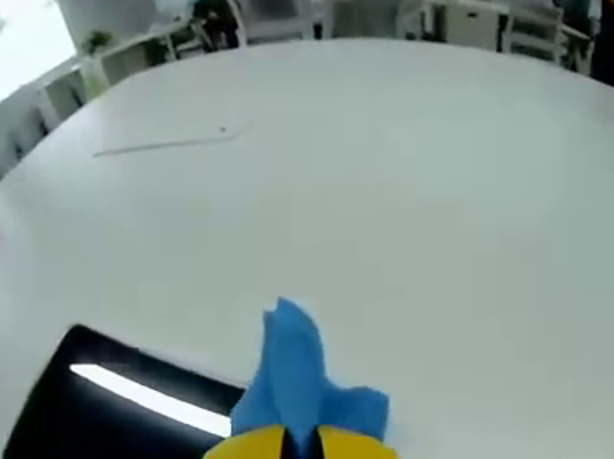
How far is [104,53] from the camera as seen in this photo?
297.0 cm

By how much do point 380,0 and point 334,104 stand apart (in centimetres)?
157.1

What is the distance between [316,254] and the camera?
268 mm

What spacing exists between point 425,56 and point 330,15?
1.208 metres

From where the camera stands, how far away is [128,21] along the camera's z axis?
4583 mm

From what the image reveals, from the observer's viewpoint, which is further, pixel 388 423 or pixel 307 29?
pixel 307 29

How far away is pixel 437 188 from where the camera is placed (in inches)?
12.23

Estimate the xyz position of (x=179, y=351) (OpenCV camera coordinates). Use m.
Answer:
(-0.091, 0.085, 0.216)

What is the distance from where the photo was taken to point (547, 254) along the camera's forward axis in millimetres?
237

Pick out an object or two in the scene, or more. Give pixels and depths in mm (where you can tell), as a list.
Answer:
- blue cloth (295, 375): 113 mm
- dark mirror (99, 439)

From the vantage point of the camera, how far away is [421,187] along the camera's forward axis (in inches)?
12.37

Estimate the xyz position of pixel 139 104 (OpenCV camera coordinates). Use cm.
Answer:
(-38.7, -31.2, 69.3)

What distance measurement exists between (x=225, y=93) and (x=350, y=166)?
0.373 m

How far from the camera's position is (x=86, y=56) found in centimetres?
328.9

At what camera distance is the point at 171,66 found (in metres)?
0.960

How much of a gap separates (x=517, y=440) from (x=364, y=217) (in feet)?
0.699

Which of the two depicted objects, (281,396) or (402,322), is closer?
(281,396)

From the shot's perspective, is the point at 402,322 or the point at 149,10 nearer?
the point at 402,322
